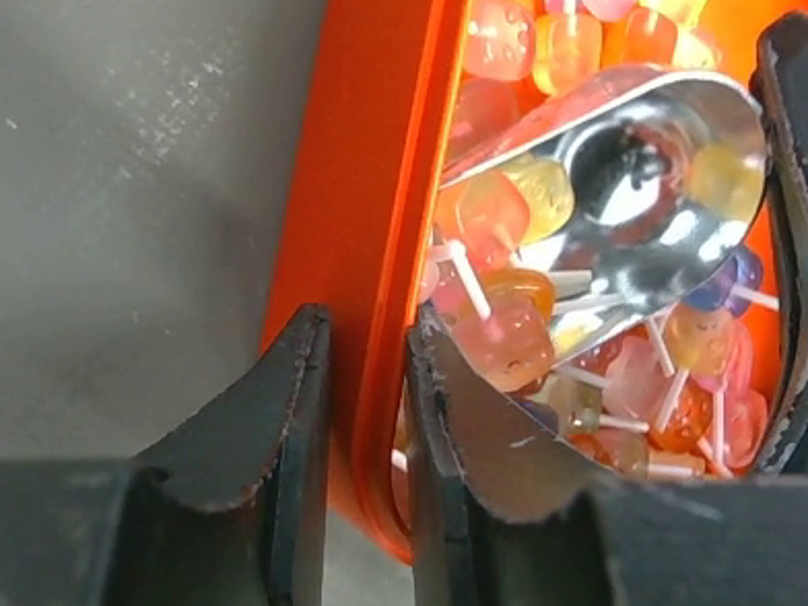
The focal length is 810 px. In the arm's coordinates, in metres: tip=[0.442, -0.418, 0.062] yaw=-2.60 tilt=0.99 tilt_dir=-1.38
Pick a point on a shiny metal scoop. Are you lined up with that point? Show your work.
Shiny metal scoop: pixel (662, 153)
Going straight down, the gripper lands at: (289, 310)
Offset right in the picture: about 0.084 m
Offset up in the picture: about 0.037 m
Picture right, in the arm's axes = (cos(yaw), sin(yaw)) = (cos(-2.60), sin(-2.60)) = (-0.857, -0.516)
Picture up, in the arm's axes = (-sin(yaw), cos(yaw)) = (0.516, -0.857)
Move = offset right * picture right + offset up * picture up = 0.084 * (-0.857, -0.516) + 0.037 * (0.516, -0.857) = (-0.053, -0.075) m
New position = tip + move = (0.442, -0.418) + (-0.053, -0.075) = (0.389, -0.493) m
Distance to move = sqrt((-0.053)^2 + (-0.075)^2) = 0.092 m
Lined up (within 0.02 m)? 0.092 >= 0.02, so no
